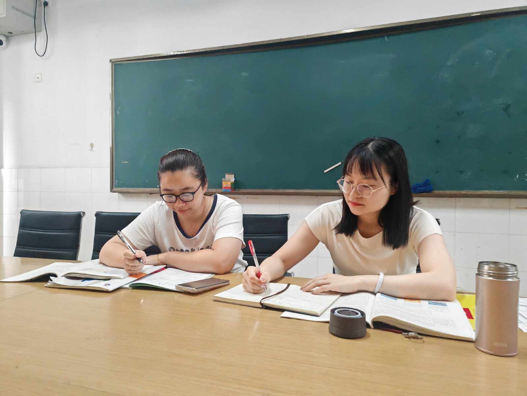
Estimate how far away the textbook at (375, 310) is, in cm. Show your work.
Edge pixels: (282, 312), (475, 336)
Actual size parallel to the image plane ≈ 47.6 cm
Size in pixels = √((475 - 282)² + (336 - 312)²) = 194 px
Focal length ≈ 380 px
Depth = focal length · actual size / size in pixels = 380 · 47.6 / 194 = 93.2 cm
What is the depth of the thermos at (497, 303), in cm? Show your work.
Edge pixels: (498, 262), (496, 355)
Actual size parallel to the image plane ≈ 16.9 cm
Size in pixels = √((498 - 496)² + (355 - 262)²) = 93 px
Depth = focal length · actual size / size in pixels = 380 · 16.9 / 93 = 69.1 cm
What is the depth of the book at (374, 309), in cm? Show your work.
Edge pixels: (285, 311), (474, 334)
Actual size parallel to the image plane ≈ 46.8 cm
Size in pixels = √((474 - 285)² + (334 - 311)²) = 190 px
Depth = focal length · actual size / size in pixels = 380 · 46.8 / 190 = 93.6 cm
